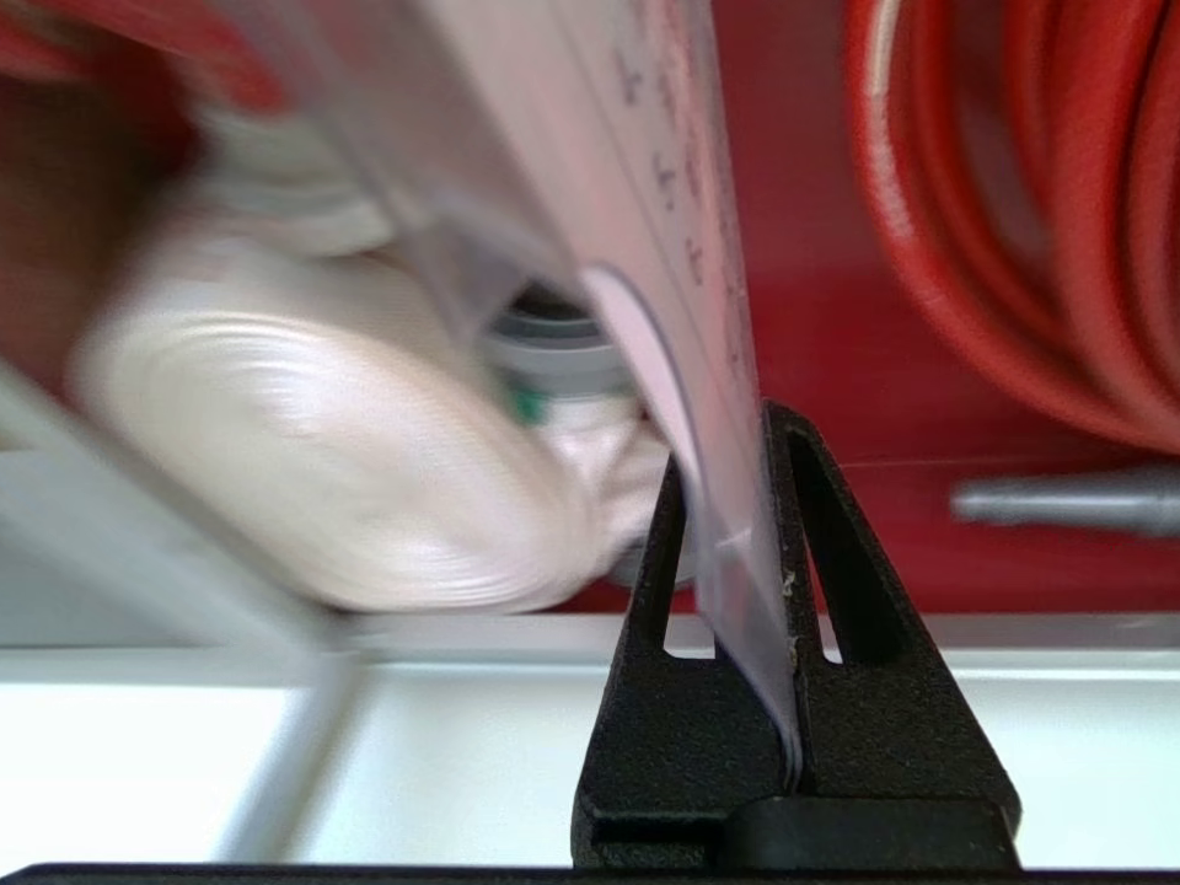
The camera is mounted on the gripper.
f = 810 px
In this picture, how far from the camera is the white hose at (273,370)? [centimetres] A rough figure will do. 34 cm.
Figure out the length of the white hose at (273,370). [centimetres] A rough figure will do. 30 cm.
